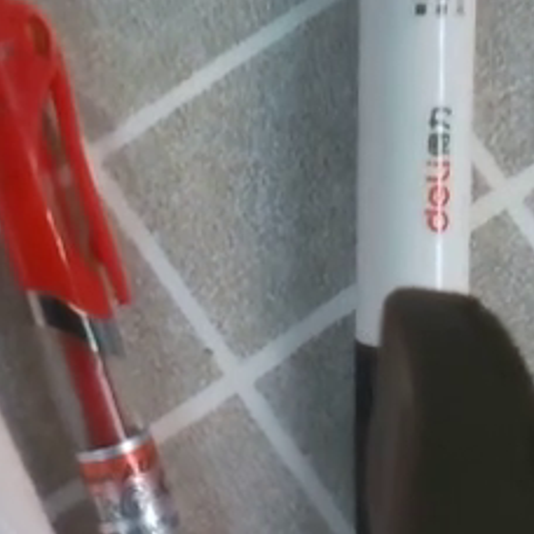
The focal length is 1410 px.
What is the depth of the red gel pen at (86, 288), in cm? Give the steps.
True span: about 1.4 cm
Edges: (31, 305), (125, 277)
Span in pixels = sqrt((125 - 31)^2 + (305 - 277)^2) = 98 px
Distance = focal length * true span / span in pixels = 1410 * 1.4 / 98 = 20.1 cm
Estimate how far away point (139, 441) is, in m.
0.199
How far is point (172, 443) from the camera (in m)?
0.207
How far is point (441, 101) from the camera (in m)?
0.200
